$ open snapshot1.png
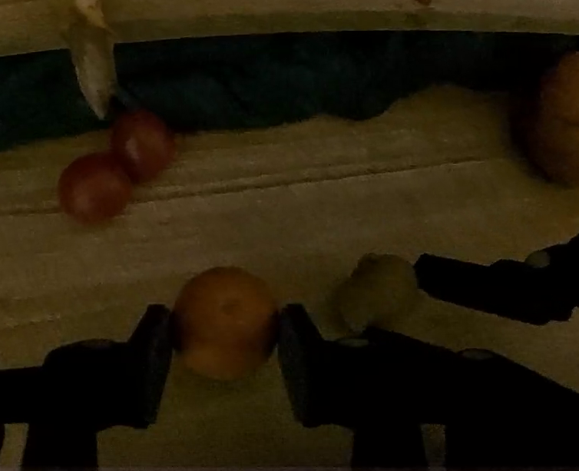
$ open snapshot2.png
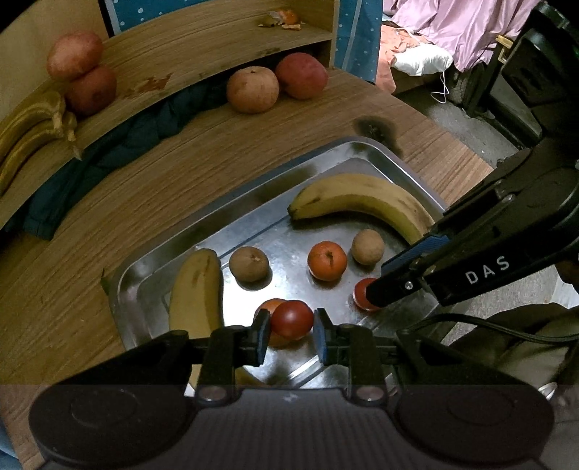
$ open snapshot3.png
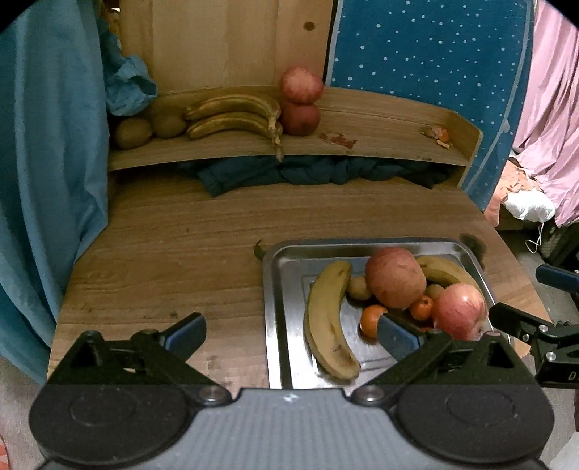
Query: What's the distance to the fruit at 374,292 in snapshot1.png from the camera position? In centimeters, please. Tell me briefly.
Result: Approximately 19.1 cm.
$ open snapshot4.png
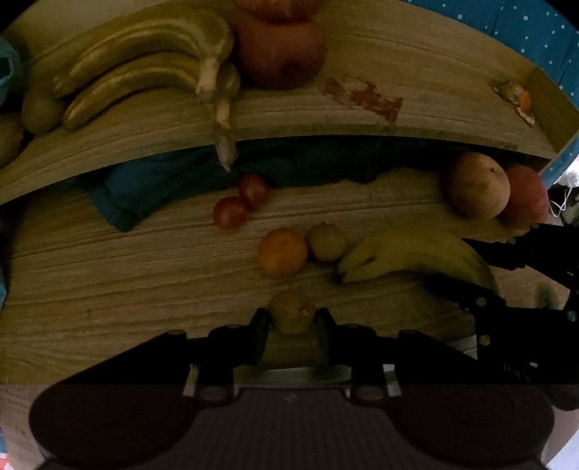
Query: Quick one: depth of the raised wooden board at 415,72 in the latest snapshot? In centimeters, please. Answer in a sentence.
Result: It's about 19.8 cm away.
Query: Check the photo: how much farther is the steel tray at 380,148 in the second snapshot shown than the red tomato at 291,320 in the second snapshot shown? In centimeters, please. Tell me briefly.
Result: Around 10.9 cm, I think.
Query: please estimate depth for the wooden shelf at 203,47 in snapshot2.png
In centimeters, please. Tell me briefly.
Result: Around 28.3 cm.
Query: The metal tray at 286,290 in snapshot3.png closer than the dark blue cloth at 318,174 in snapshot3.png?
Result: Yes.
